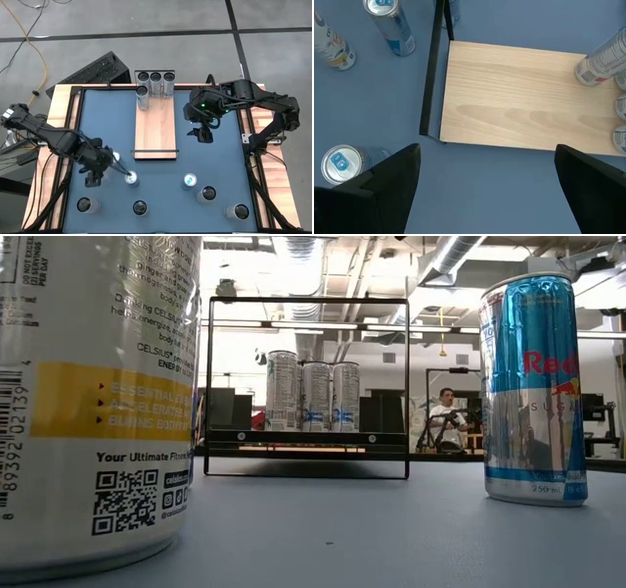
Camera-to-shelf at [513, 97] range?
39.7 cm
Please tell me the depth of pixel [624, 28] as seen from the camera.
29.0 cm
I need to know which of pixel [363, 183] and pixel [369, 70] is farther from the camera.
pixel [369, 70]
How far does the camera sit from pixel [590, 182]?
7.9 cm
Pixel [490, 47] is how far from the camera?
41.1 cm
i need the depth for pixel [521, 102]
39.6 cm
